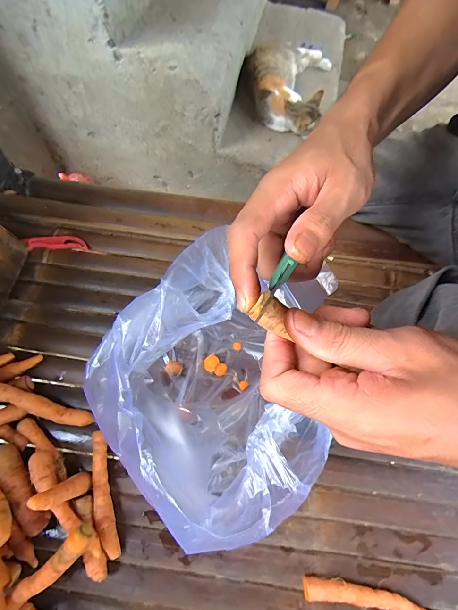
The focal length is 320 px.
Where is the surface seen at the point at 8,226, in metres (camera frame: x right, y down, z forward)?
(-0.314, -0.111, 0.452)

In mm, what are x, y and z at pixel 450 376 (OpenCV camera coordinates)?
(94, 31, 134)

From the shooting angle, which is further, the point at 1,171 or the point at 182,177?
the point at 182,177

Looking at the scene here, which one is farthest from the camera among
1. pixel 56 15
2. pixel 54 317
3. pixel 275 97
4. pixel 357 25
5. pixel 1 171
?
pixel 357 25

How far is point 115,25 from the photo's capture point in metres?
0.687

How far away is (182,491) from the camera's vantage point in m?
0.282

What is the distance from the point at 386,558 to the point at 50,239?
0.536 metres

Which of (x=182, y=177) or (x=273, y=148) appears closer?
(x=273, y=148)

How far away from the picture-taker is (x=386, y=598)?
28.3 centimetres

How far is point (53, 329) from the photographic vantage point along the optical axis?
15.39 inches

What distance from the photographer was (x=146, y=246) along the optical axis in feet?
1.451

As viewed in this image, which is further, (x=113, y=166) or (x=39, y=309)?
(x=113, y=166)

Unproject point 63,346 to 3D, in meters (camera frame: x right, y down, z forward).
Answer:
(-0.200, 0.050, 0.382)

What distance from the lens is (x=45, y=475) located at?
29.7cm

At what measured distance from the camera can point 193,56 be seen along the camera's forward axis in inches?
29.02

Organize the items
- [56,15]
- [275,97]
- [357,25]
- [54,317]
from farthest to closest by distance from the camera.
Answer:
[357,25]
[275,97]
[56,15]
[54,317]

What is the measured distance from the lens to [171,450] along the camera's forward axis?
1.003 ft

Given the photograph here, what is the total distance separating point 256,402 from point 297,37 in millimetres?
1305

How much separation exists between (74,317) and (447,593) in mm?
484

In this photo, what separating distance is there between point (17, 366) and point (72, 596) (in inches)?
8.95

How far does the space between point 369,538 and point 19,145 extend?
1.101 m

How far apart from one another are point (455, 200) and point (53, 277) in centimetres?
47.2

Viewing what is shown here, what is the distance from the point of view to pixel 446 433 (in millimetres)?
132
